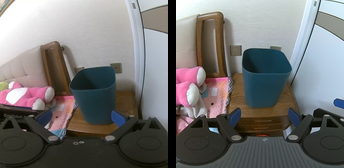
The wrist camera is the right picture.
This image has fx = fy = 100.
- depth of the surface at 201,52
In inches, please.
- Approx. 19.8 inches
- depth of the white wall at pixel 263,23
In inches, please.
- Approx. 19.9 inches
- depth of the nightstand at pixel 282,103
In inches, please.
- Approx. 24.3 inches
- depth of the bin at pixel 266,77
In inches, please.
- Approx. 14.3 inches
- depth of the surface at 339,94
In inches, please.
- Approx. 12.8 inches
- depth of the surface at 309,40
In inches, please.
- Approx. 21.8 inches
